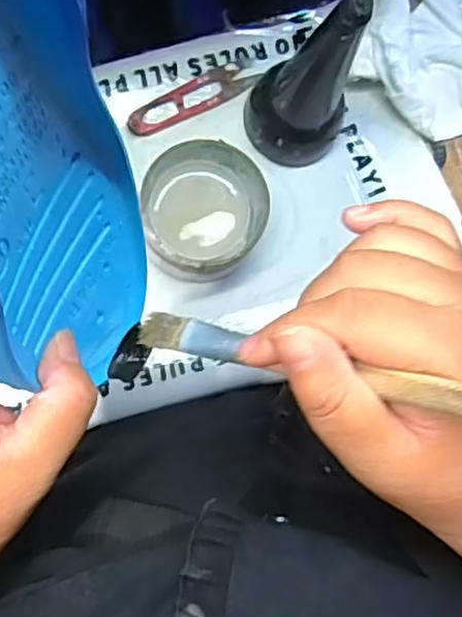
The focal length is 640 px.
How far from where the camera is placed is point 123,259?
26.4 cm

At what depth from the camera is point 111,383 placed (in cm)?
44.3

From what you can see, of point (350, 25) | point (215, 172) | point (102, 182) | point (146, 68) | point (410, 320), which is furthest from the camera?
point (146, 68)

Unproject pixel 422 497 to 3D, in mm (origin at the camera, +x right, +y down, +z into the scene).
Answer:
(65, 66, 219)

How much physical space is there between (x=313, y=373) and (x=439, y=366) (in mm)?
38

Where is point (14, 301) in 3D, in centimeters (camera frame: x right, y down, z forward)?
(-7.2, -0.2, 20.9)

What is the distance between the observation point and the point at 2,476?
21.8 cm

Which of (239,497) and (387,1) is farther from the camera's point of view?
(387,1)

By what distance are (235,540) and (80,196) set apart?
0.132 m

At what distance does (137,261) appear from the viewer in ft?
0.886

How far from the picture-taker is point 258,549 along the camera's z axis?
21.3 cm

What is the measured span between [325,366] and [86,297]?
105 millimetres

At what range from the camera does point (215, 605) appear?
19.3 centimetres

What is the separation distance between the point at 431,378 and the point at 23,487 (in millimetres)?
145

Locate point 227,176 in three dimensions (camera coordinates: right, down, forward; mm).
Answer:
(-3, -84, 426)

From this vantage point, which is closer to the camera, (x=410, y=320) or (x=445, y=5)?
(x=410, y=320)

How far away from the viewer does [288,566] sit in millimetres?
208

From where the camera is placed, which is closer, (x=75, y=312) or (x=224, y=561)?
(x=224, y=561)

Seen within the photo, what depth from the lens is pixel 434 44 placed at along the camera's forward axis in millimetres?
506

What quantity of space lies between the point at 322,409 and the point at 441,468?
0.047m

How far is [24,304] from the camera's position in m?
0.217

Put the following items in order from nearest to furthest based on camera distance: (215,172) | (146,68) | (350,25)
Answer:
(350,25), (215,172), (146,68)

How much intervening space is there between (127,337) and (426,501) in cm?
14.2
